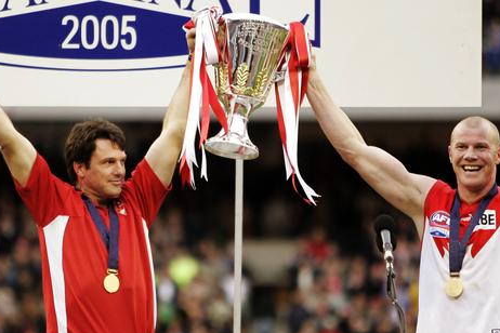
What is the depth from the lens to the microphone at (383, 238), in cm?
1099.6
